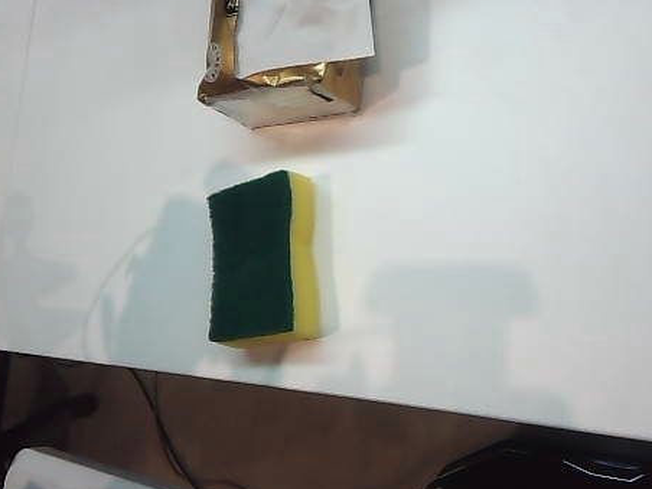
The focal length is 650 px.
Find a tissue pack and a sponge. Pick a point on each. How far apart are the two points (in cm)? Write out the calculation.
Tissue pack: at (319, 88), depth ~ 38.3 cm
Sponge: at (264, 289), depth ~ 40.1 cm
Offset across the image ~ 12.3 cm
Depth offset = 40.1 - 38.3 = 1.8 cm
Total distance = sqrt(offset across the image**2 + depth offset**2) = sqrt(12.3**2 + 1.8**2) = 12.4 cm
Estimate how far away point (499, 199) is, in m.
0.35
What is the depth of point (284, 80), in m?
0.38
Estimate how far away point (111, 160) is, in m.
0.58
